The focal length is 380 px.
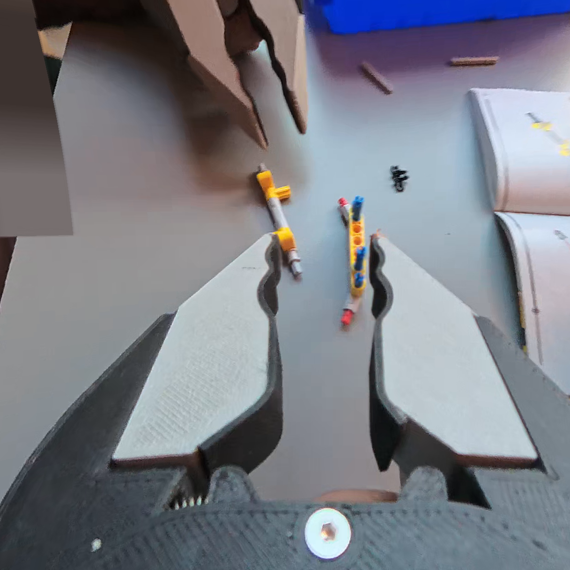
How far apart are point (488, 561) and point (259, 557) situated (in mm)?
29

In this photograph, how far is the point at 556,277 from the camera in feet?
0.618

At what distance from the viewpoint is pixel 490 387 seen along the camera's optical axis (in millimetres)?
72

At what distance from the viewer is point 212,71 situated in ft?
0.715

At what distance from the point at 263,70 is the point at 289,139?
82 millimetres

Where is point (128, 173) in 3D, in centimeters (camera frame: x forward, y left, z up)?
(26.4, 10.2, 7.6)

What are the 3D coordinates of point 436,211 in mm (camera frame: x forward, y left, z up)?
(231, -99, 47)

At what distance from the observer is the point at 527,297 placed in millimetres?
187

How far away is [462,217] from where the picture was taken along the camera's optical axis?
0.228m

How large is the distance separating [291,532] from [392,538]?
1.3 centimetres

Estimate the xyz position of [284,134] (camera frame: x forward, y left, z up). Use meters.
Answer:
(0.272, -0.002, 0.110)

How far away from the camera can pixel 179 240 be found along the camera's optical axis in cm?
23.6

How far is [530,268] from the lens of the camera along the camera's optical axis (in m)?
0.191

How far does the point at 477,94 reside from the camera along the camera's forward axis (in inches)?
10.51

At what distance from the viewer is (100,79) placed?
0.311 m
